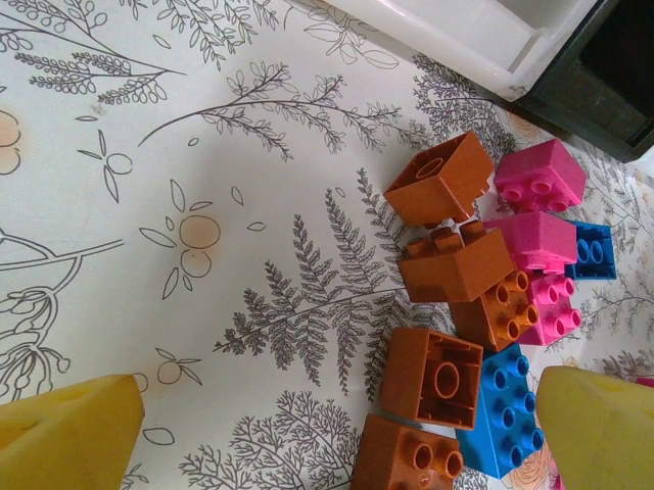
Does the orange lego at (430, 385) appear on the left or right relative to the tool tip?
(A) left
(B) right

B

Does the orange-brown lego at (401, 456) appear on the left or right relative to the tool tip?
(A) left
(B) right

B

Does the blue lego at (596, 260) appear on the left or right relative to the tool tip?
(A) left
(B) right

B

Is it an upward or downward move in the gripper's image to point at the orange-brown lego at (401, 456)?
(A) down
(B) up

A

Distance from the jaw tips to the orange lego at (430, 385) along the approach axis (centimeters)? Round it.

4 cm

